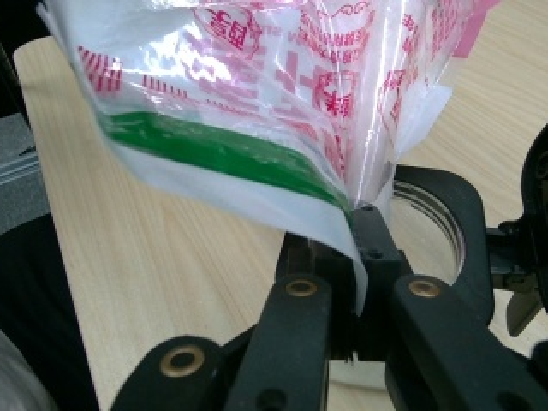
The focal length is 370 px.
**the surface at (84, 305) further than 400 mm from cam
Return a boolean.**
False

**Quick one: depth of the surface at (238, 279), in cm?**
About 22.3 cm.

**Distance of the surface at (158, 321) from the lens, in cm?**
About 21.4 cm.

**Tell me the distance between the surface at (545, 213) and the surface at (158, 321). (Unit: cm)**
About 19.3 cm.

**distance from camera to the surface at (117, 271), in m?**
About 0.237 m.

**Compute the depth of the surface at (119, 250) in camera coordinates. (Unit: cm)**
About 24.6 cm.

